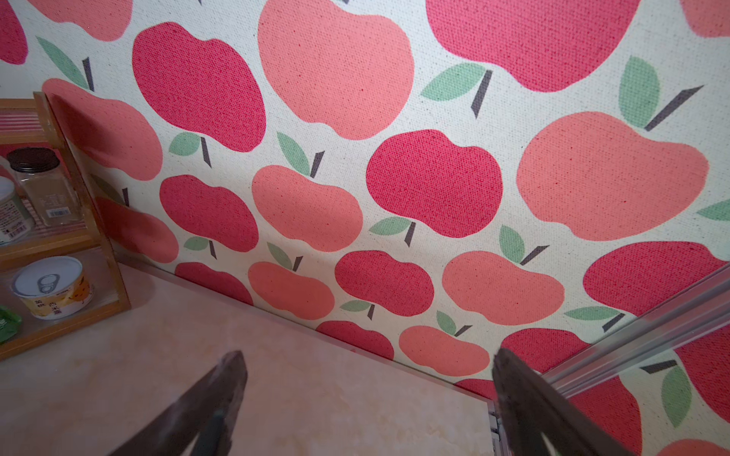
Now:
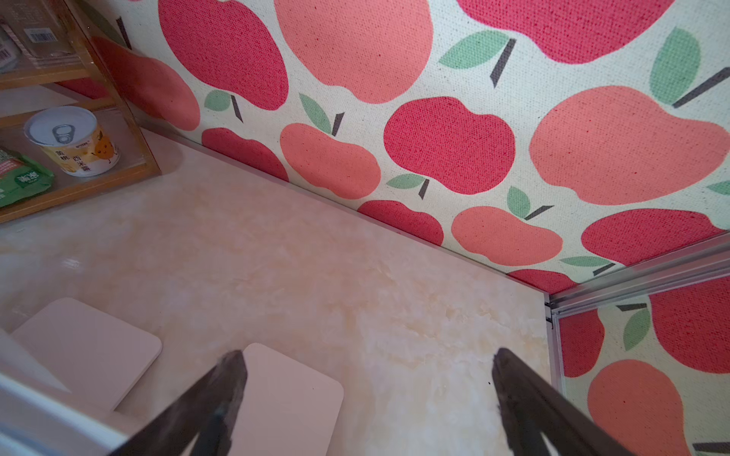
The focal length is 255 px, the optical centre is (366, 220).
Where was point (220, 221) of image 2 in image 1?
[182, 354]
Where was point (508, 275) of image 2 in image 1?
[455, 385]
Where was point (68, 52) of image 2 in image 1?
[76, 220]
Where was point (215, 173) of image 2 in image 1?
[184, 303]
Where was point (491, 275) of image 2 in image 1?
[438, 388]
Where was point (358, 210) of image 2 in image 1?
[316, 329]
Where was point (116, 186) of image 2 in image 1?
[83, 326]
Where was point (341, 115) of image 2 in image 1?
[300, 258]
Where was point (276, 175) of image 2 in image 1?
[241, 299]
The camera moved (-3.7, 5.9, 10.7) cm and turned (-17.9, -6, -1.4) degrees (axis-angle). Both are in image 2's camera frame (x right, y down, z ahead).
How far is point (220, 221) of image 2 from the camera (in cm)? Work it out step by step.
Match in image 1: (182, 354)
Lens distortion: small, but non-square pixels can throw off triangulation
Depth ≈ 43.3 cm
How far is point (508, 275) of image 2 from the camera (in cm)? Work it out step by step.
Match in image 1: (455, 385)
Lens distortion: small, but non-square pixels can throw off triangulation
Depth ≈ 54.8 cm
